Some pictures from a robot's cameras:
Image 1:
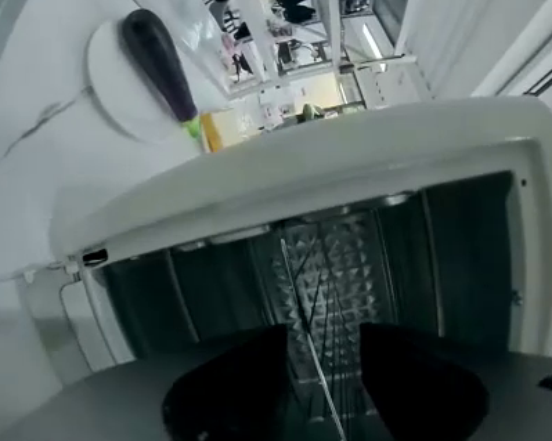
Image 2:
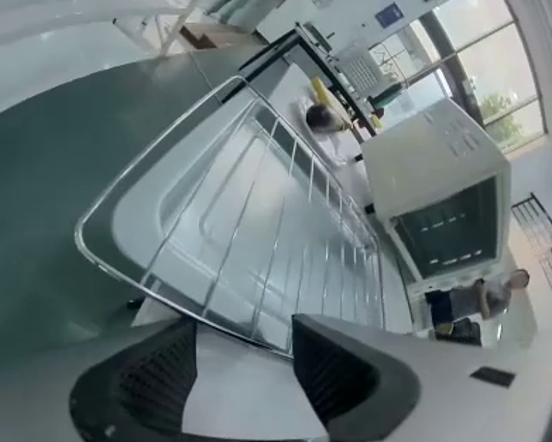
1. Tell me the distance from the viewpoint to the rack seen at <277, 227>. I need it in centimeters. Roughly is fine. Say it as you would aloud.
Twenty centimetres.
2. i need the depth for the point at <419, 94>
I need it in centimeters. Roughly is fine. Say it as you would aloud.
Three hundred fifty-two centimetres.
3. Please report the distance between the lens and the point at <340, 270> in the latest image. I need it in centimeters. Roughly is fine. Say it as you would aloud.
Twenty-six centimetres.
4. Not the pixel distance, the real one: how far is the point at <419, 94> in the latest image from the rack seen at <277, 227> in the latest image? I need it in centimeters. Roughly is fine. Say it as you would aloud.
Five hundred seven centimetres.
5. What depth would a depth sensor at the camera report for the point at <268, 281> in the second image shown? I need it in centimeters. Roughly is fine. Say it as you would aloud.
Sixteen centimetres.
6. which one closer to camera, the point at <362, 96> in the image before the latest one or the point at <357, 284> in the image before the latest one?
The point at <357, 284> in the image before the latest one.
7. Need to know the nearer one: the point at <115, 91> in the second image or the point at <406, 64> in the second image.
The point at <115, 91> in the second image.
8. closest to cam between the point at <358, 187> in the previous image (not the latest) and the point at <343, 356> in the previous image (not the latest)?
The point at <358, 187> in the previous image (not the latest).
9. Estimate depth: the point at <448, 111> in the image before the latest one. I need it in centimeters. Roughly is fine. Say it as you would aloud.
Five centimetres.
